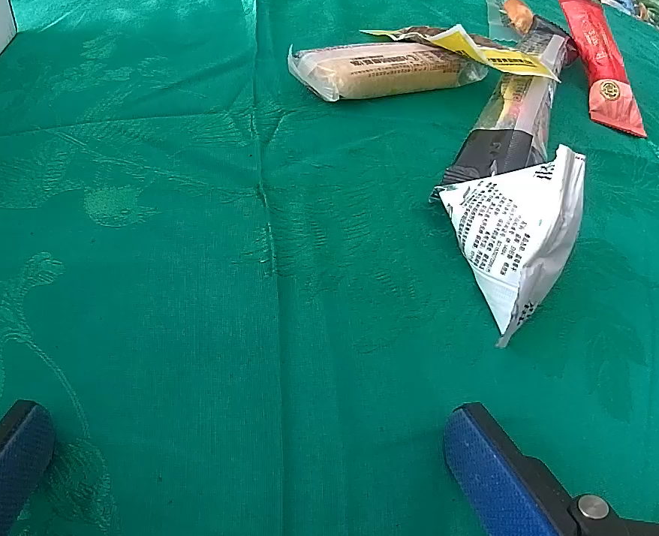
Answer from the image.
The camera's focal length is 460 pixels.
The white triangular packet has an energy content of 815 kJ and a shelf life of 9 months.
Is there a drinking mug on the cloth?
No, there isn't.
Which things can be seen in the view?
A green cloth, a white triangular packet, a red packet, a clear-wrapped pale item, a dark and clear packet, a yellow-edged wrapper and two gripper fingers.
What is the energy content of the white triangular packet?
Its energy content is 815 kJ.
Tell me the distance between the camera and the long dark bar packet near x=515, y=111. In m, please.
0.185
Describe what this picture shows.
A gripper with blue-padded fingers is held over a patterned cloth with several packaged snacks lying on it.
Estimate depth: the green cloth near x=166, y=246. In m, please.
0.139
